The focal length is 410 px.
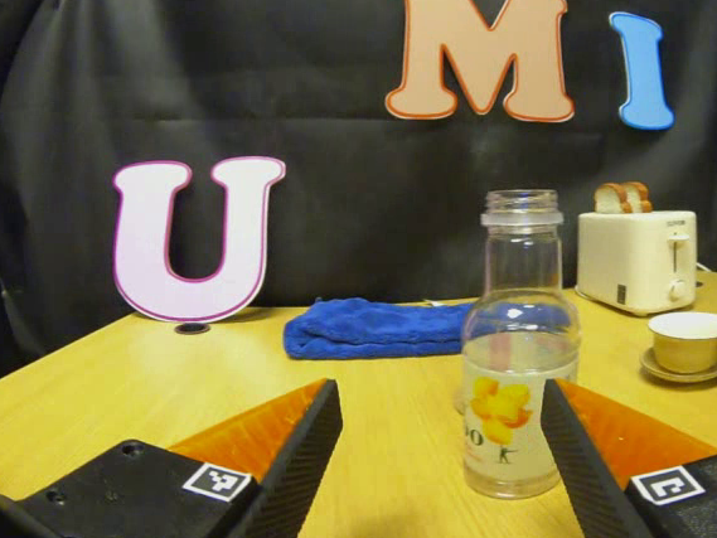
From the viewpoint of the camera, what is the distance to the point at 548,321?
17.6cm

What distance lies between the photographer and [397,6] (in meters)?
0.586

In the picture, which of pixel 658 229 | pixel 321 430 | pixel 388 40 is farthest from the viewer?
pixel 388 40

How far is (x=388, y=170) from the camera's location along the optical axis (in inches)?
27.08

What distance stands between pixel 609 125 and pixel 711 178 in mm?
350

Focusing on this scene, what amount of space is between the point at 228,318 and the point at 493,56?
71.2 centimetres

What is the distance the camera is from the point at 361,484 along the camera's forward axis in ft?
0.777

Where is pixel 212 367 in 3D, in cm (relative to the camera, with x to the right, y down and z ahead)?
(-18.0, 13.7, 45.7)

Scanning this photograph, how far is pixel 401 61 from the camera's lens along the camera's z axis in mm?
617

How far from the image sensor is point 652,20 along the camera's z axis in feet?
1.942

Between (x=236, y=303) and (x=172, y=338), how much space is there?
0.138 metres

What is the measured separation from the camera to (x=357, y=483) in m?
0.238

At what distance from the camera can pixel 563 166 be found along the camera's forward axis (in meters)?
0.696

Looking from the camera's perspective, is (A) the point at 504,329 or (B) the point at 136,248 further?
(B) the point at 136,248

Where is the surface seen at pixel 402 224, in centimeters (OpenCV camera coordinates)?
(7.9, -9.0, 72.4)

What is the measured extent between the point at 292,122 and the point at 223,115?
0.137 metres

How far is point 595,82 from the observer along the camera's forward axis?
643mm

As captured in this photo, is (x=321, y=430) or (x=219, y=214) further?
(x=219, y=214)

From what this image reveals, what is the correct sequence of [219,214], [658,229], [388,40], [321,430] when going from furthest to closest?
[219,214] > [388,40] > [658,229] > [321,430]

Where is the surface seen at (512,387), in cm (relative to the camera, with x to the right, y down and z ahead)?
(6.9, 6.6, 17.5)

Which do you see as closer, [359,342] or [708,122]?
[359,342]

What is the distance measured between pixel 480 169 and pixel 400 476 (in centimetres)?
61.2

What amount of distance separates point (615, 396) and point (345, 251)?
534mm
